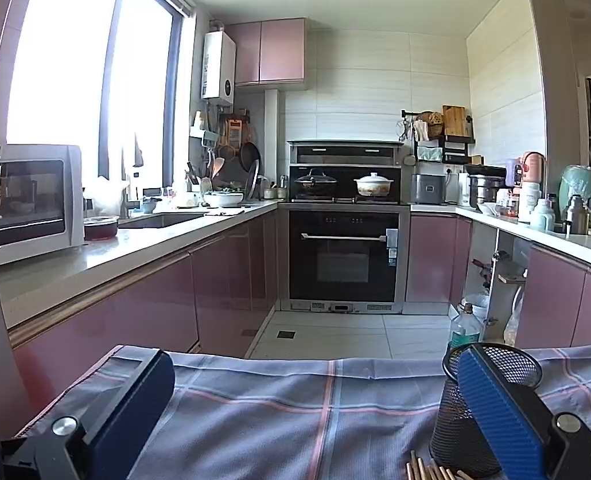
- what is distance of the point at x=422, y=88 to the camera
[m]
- 2.629 m, roughly.
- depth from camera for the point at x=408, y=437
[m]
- 0.287 m or so.
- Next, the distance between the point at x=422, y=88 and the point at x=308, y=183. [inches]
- Looks like 51.1 in.
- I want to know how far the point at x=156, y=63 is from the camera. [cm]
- I'd estimate 196.8 cm.
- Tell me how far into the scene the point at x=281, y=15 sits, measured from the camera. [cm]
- 237.8 cm or so.
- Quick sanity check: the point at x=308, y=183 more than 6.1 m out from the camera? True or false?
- false
